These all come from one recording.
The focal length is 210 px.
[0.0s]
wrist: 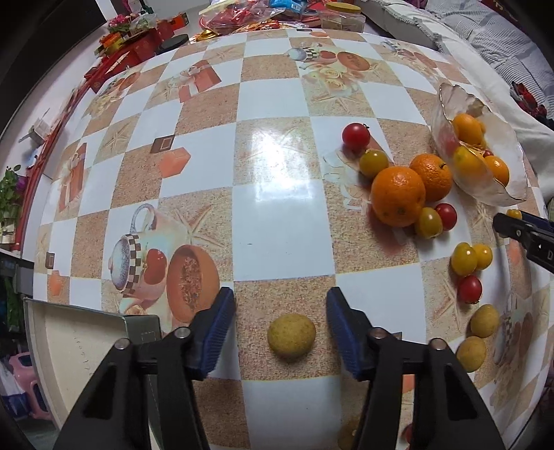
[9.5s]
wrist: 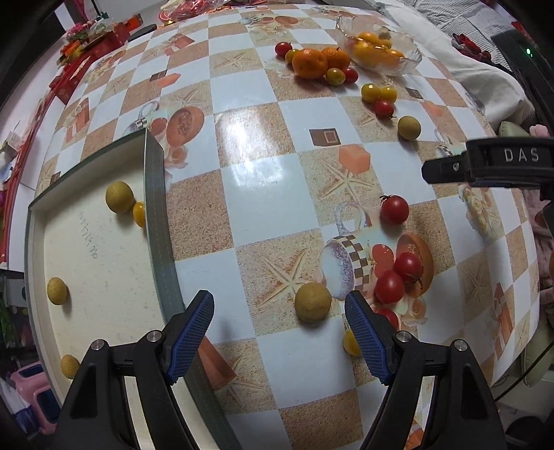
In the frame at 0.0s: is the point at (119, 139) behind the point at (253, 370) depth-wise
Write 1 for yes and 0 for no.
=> 1
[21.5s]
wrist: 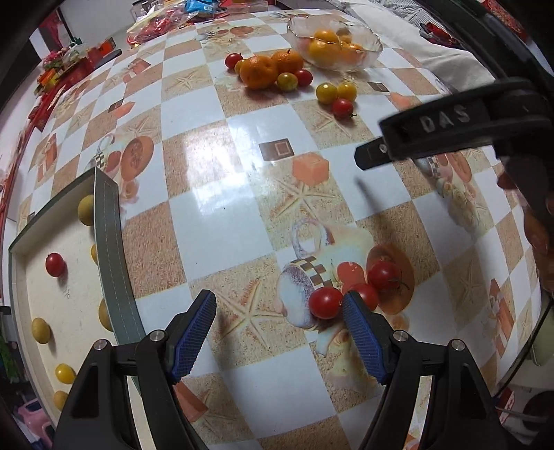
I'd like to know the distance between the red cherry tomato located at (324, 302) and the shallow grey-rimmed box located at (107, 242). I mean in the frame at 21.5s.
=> Best guess: 6.1 inches.
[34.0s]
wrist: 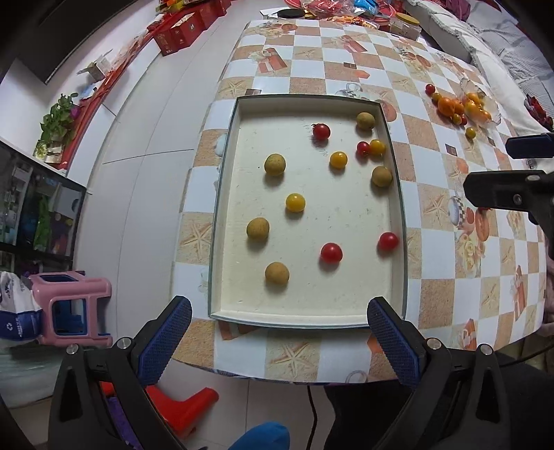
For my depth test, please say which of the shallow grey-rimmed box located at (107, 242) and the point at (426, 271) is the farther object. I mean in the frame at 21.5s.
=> I'd go with the point at (426, 271).
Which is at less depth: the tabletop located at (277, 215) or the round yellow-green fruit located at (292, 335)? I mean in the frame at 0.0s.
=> Going with the round yellow-green fruit.
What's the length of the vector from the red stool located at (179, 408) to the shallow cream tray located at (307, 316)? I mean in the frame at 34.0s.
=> It's about 30.2 inches.
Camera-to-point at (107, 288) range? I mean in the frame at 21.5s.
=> Depth: 3.9 inches.
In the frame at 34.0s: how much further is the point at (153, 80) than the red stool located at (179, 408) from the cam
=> 22.4 inches more distance.
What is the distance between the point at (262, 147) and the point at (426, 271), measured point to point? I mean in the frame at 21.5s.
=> About 6.6 inches.
